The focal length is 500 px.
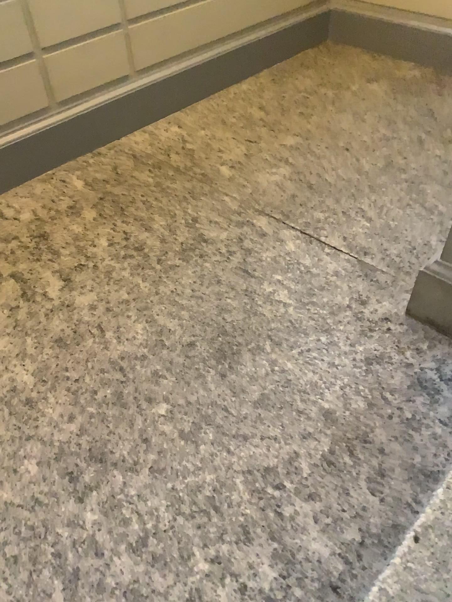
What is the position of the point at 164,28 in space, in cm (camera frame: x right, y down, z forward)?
(-39, -175, 327)

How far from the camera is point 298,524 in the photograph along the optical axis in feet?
5.04

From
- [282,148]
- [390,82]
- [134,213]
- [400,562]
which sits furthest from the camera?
[390,82]

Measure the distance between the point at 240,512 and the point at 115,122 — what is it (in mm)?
2590

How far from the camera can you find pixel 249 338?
207 cm

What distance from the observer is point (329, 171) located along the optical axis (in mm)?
2973

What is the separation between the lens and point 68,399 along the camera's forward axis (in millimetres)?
1891

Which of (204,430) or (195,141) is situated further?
(195,141)

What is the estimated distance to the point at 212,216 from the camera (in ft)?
8.82

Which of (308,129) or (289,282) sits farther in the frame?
(308,129)

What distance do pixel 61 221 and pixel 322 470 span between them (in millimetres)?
1882

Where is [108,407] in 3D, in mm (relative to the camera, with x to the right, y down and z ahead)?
(-435, 418, 1863)

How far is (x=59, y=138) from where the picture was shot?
3010mm

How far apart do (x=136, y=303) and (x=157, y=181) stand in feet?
3.31

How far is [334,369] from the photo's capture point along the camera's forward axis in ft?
6.39

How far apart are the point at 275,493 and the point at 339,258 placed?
47.8 inches

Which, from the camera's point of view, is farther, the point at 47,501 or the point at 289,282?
the point at 289,282

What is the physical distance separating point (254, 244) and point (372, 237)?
1.95 ft

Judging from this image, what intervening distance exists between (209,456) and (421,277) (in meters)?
1.11

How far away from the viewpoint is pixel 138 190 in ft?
9.50

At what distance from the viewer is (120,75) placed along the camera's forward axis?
3172mm

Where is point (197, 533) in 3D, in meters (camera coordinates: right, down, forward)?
(-0.08, 0.73, 1.53)

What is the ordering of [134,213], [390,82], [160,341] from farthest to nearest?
[390,82], [134,213], [160,341]
